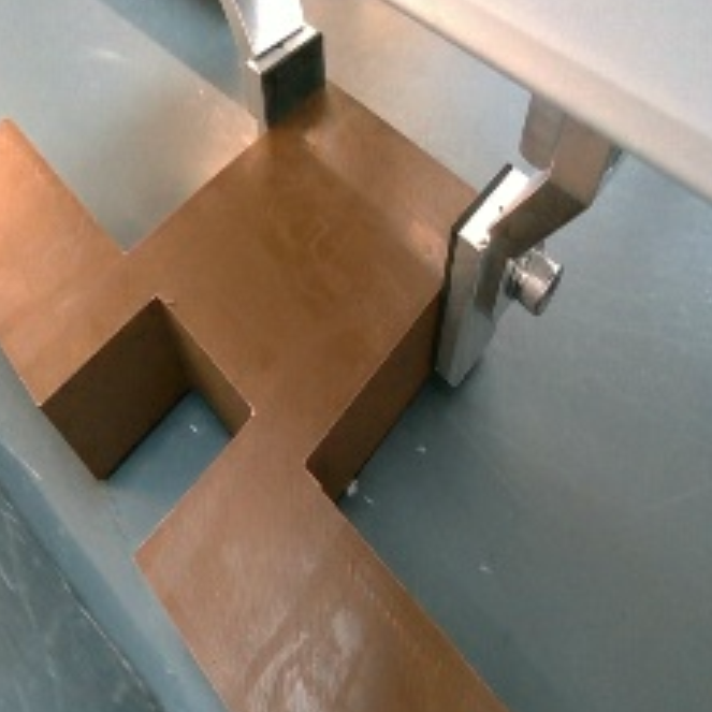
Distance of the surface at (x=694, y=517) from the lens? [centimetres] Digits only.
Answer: 13
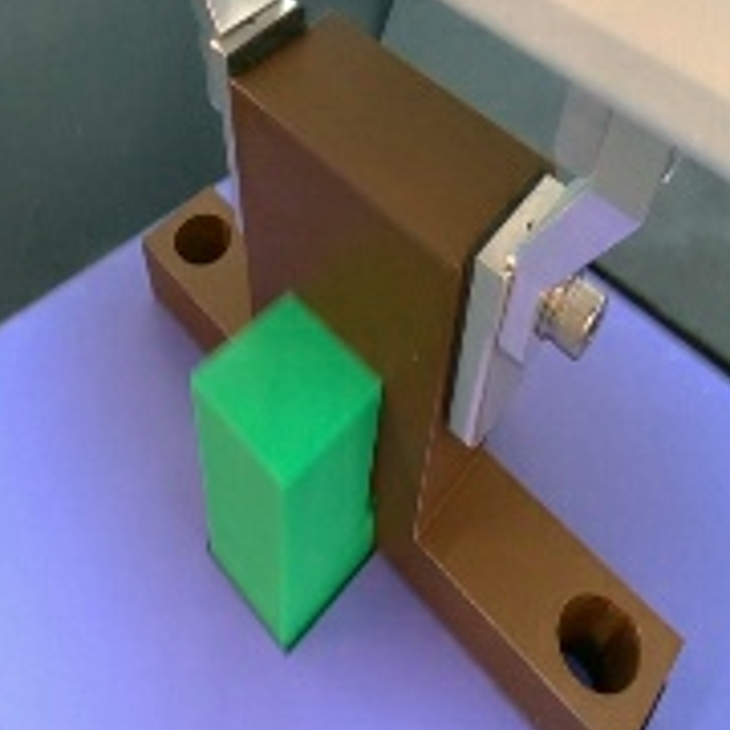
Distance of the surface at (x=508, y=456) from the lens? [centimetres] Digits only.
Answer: 20
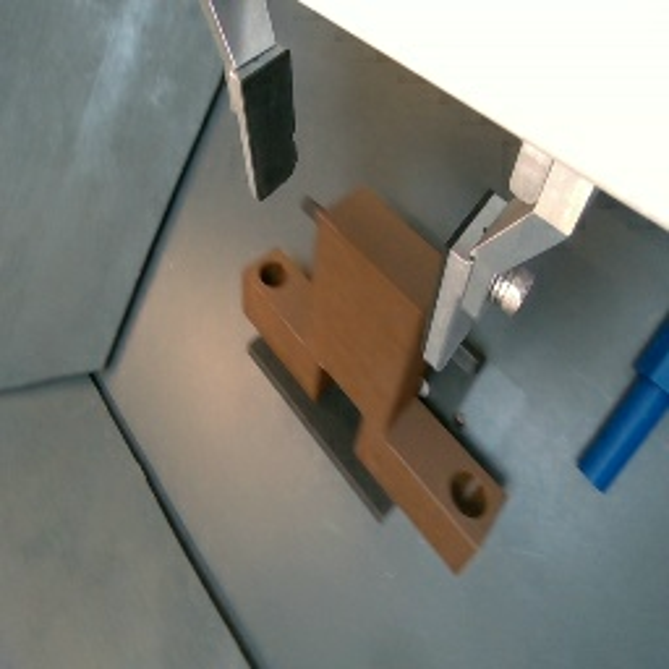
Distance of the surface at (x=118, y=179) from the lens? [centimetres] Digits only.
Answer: 34
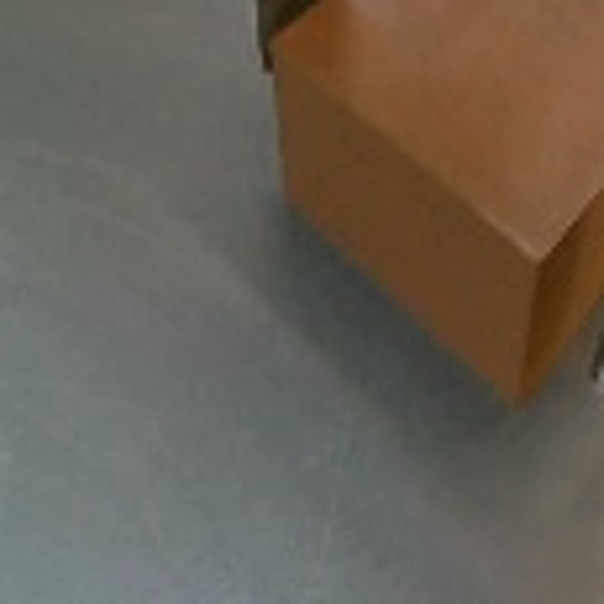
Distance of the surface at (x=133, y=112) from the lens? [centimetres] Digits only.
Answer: 19
